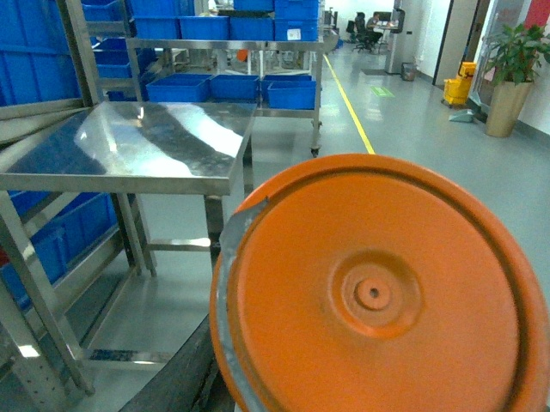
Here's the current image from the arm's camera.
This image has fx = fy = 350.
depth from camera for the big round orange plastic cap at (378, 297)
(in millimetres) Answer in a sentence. The range from the camera to the big round orange plastic cap at (378, 297) is 80 millimetres.
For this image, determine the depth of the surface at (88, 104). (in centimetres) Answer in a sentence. From the viewpoint of this photo, the surface at (88, 104) is 115.1 centimetres away.
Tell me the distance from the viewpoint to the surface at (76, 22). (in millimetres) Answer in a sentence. The camera is separated from the surface at (76, 22) by 1040 millimetres.
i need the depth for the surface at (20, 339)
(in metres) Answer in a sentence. In this image, the depth of the surface at (20, 339) is roughly 0.848 metres.
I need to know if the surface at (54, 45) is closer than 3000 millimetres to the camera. Yes.
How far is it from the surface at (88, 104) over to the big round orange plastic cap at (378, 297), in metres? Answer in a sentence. The distance separating the surface at (88, 104) and the big round orange plastic cap at (378, 297) is roughly 1.321 metres.
